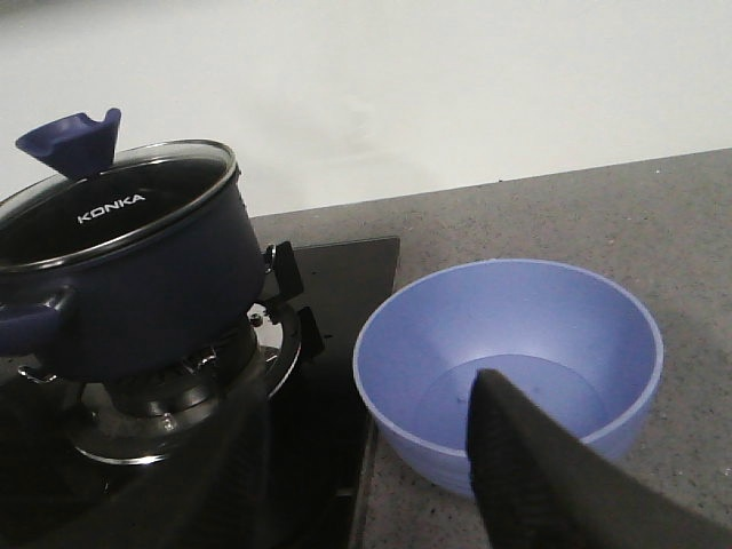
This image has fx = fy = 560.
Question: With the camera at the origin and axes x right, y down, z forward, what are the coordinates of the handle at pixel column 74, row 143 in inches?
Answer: (-7.0, -2.8, 13.5)

